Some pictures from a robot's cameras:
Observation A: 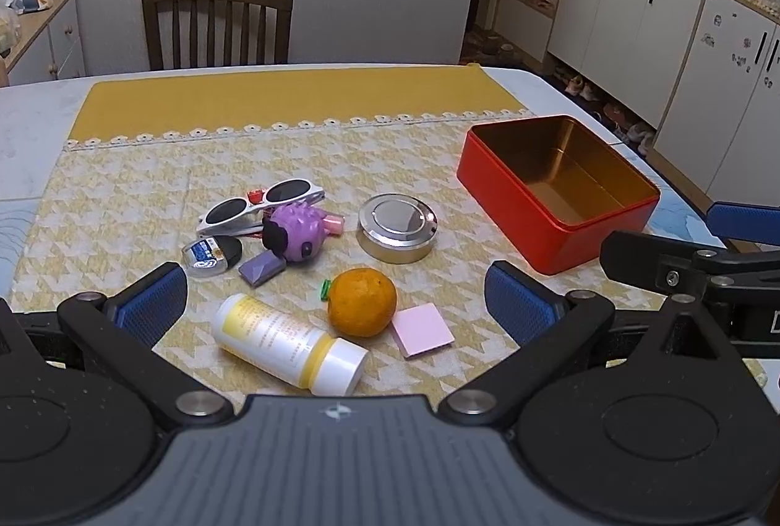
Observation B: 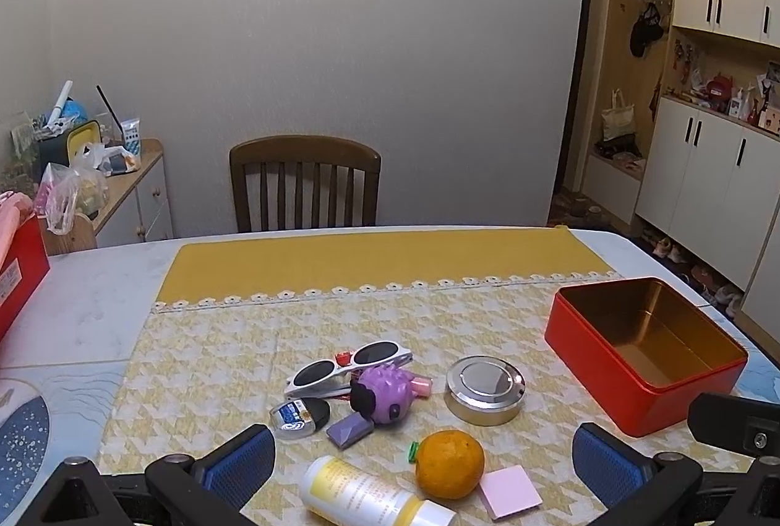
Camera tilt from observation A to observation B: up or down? up
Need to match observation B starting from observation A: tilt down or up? up
